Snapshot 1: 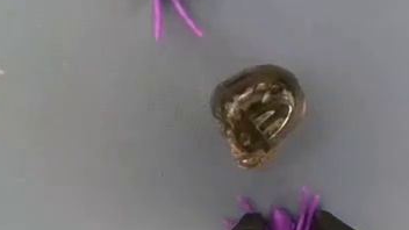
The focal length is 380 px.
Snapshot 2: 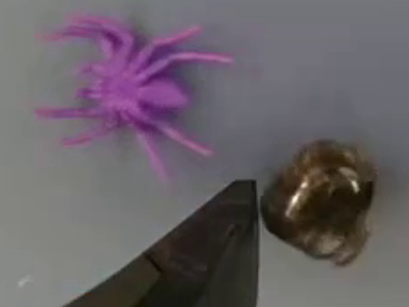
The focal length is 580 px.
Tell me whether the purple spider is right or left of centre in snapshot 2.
left
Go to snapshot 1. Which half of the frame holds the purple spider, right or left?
right
